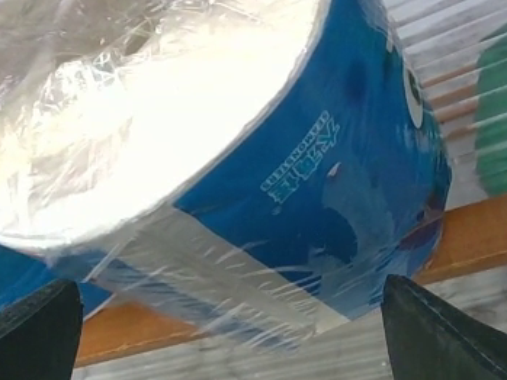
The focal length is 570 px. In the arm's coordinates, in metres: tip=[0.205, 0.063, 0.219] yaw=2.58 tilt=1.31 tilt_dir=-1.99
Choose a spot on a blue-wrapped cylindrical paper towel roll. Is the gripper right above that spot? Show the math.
Blue-wrapped cylindrical paper towel roll: at (192, 126)
Spot straight below the gripper: (228, 292)
Offset right in the picture ≈ 0.022 m (as if seen from straight overhead; perspective puts the point's pixel left of the landing spot)
Offset up in the picture ≈ 0.015 m
Picture right, in the arm's axes = (cos(yaw), sin(yaw)) = (cos(2.58), sin(2.58)) = (-0.846, 0.533)
Picture up, in the arm's axes = (-sin(yaw), cos(yaw)) = (-0.533, -0.846)
Move = offset right × picture right + offset up × picture up = 0.022 × (-0.846, 0.533) + 0.015 × (-0.533, -0.846) = (-0.027, -0.001) m
Goal = tip + move = (0.205, 0.063) + (-0.027, -0.001) = (0.178, 0.062) m
Distance to move = √((-0.027)² + (-0.001)²) = 0.027 m
Lined up (within 0.02 m)? 0.027 ≥ 0.02, so no
